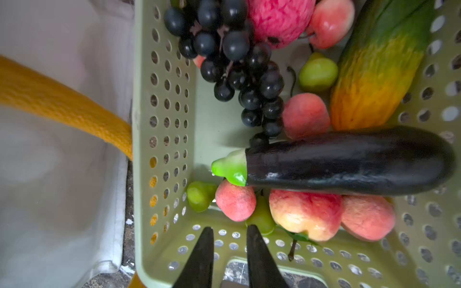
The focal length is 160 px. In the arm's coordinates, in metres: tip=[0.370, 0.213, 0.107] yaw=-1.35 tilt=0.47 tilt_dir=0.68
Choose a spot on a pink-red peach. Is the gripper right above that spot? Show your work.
Pink-red peach: at (236, 198)
Going straight down, the gripper lands at: (241, 198)
Error right in the picture ≈ -0.004 m
Error up in the picture ≈ 0.000 m
Picture right, in the arm's axes = (cos(yaw), sin(yaw)) = (cos(-1.35), sin(-1.35)) = (0.219, -0.976)
Picture up, in the arm's axes = (-sin(yaw), cos(yaw)) = (0.976, 0.219)
Move = error right * picture right + error up * picture up = -0.004 * (0.219, -0.976) + 0.000 * (0.976, 0.219) = (-0.001, 0.004) m
Target = tip + move = (0.370, 0.213) + (-0.001, 0.004) = (0.369, 0.217) m
Distance to move = sqrt((-0.001)^2 + 0.004^2) = 0.004 m
Lined up (within 0.02 m)? 0.004 < 0.02, so yes
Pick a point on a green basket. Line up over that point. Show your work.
Green basket: at (188, 128)
Going straight down, the gripper lands at: (241, 198)
Error right in the picture ≈ -0.060 m
Error up in the picture ≈ 0.061 m
Picture right, in the arm's axes = (cos(yaw), sin(yaw)) = (cos(-1.35), sin(-1.35)) = (0.219, -0.976)
Picture up, in the arm's axes = (-sin(yaw), cos(yaw)) = (0.976, 0.219)
Move = error right * picture right + error up * picture up = -0.060 * (0.219, -0.976) + 0.061 * (0.976, 0.219) = (0.046, 0.072) m
Target = tip + move = (0.370, 0.213) + (0.046, 0.072) = (0.416, 0.285) m
Distance to move = sqrt(0.046^2 + 0.072^2) = 0.085 m
Already lined up (within 0.02 m)? 0.085 >= 0.02, so no
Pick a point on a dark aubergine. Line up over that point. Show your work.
Dark aubergine: at (388, 160)
Going straight down, the gripper lands at: (241, 198)
Error right in the picture ≈ 0.095 m
Error up in the picture ≈ 0.039 m
Picture right, in the arm's axes = (cos(yaw), sin(yaw)) = (cos(-1.35), sin(-1.35)) = (0.219, -0.976)
Picture up, in the arm's axes = (-sin(yaw), cos(yaw)) = (0.976, 0.219)
Move = error right * picture right + error up * picture up = 0.095 * (0.219, -0.976) + 0.039 * (0.976, 0.219) = (0.059, -0.084) m
Target = tip + move = (0.370, 0.213) + (0.059, -0.084) = (0.429, 0.129) m
Distance to move = sqrt(0.059^2 + (-0.084)^2) = 0.103 m
Already lined up (within 0.02 m)? 0.103 >= 0.02, so no
